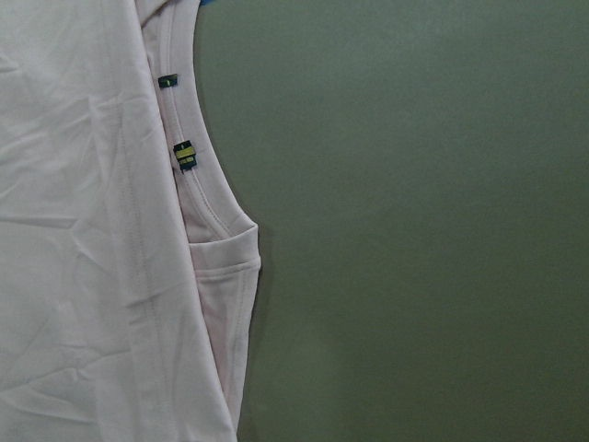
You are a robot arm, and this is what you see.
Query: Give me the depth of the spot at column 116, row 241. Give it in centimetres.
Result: 27.5 cm
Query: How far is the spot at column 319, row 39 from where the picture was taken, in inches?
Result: 10.1 in
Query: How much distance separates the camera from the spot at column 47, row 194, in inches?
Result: 11.4 in
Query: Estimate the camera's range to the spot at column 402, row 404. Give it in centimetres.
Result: 23.4 cm
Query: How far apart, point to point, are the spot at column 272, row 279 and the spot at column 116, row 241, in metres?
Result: 0.106 m
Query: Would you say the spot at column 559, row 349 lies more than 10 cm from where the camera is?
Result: Yes
